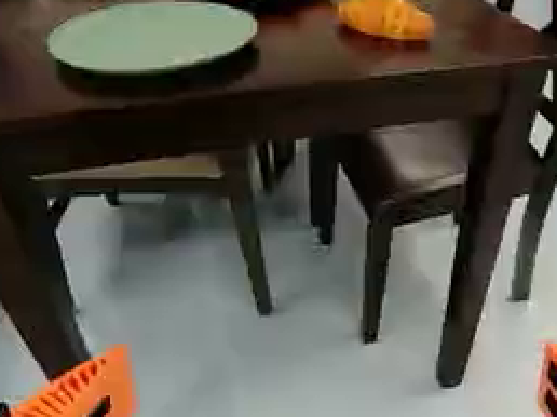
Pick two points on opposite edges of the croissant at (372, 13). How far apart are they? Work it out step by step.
Real span ≈ 13.2 cm
Opposite edges: (337, 8), (433, 22)
Span in the image = sqrt((433 - 337)^2 + (22 - 8)^2) = 97 px
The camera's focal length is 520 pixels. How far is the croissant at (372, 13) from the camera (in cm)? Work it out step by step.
Depth = focal length * real span / span in the image = 520 * 13.2 / 97 = 70.8 cm
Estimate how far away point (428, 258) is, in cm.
138.3
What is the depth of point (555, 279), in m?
1.327
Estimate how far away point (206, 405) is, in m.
1.037
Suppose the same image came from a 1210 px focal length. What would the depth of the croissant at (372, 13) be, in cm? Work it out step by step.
Depth = focal length * real span / span in the image = 1210 * 13.2 / 97 = 164.7 cm
